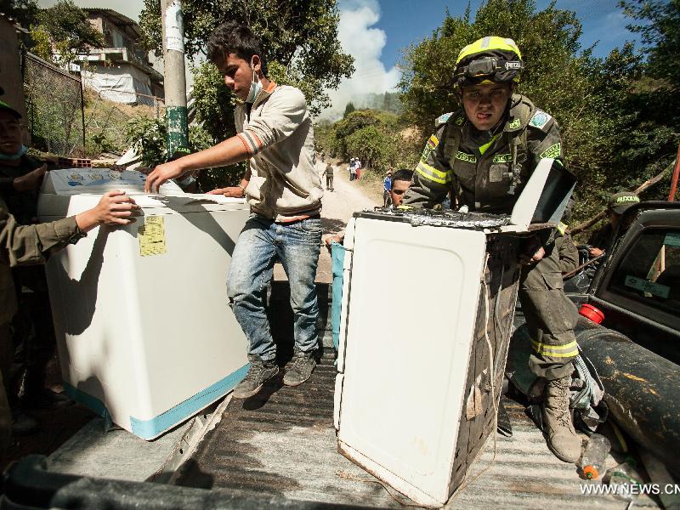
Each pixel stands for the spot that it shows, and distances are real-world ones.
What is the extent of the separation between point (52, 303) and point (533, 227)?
8.75ft

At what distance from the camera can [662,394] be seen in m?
1.63

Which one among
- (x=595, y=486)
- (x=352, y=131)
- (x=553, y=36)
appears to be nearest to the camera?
(x=595, y=486)

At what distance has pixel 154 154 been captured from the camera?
12.2ft

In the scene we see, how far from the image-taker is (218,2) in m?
7.27

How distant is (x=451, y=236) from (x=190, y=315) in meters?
1.55

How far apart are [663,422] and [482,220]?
115cm

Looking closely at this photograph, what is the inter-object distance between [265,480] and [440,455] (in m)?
0.80

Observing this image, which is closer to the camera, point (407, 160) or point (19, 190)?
point (19, 190)

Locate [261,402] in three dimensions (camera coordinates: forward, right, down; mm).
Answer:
(2236, -485, 906)

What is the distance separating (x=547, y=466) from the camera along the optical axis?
5.93 feet

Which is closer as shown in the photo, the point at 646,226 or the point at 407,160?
the point at 646,226

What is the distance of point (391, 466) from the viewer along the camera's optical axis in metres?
1.68

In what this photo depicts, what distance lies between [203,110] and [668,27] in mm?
11167

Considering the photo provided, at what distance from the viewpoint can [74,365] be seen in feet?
7.09

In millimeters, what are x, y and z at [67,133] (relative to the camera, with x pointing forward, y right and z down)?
(10167, -7767, -3480)

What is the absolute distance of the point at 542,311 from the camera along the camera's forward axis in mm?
2023

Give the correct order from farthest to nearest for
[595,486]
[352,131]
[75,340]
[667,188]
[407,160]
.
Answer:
[352,131] > [407,160] > [667,188] > [75,340] > [595,486]

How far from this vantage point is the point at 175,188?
2344mm

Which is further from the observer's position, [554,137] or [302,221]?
[302,221]

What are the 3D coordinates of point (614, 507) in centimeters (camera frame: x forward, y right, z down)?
(158, 115, 106)

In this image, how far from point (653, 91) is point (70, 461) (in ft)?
47.1

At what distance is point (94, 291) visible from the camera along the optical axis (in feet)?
6.30
